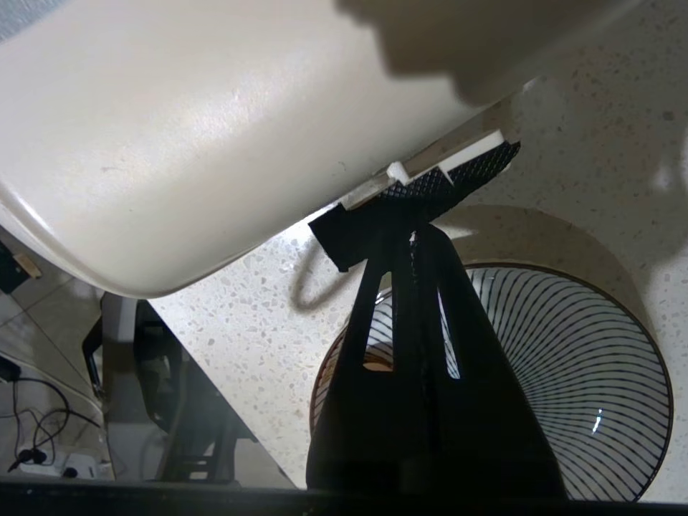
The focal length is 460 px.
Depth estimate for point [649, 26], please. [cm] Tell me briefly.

That's 20.0 centimetres.

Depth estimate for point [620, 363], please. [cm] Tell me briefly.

That's 22.7 centimetres.

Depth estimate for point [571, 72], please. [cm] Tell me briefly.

That's 21.0 centimetres.

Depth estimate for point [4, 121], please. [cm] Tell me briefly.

That's 7.2 centimetres.

